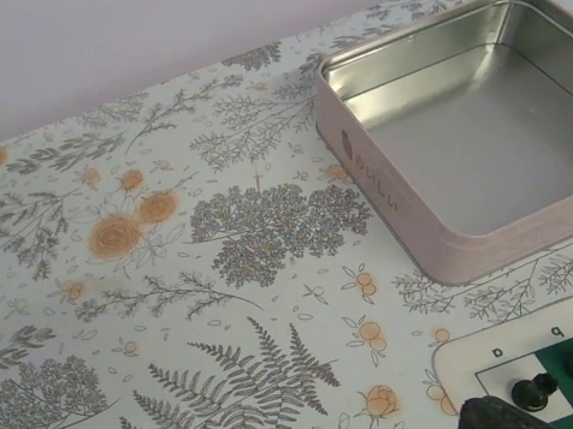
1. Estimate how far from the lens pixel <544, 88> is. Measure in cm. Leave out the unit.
44.9
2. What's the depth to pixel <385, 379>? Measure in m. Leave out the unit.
0.319
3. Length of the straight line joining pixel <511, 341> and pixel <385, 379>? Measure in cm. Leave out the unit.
7.8
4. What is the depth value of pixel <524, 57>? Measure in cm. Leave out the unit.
46.2
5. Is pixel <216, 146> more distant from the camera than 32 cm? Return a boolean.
True
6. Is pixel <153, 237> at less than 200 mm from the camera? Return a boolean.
False
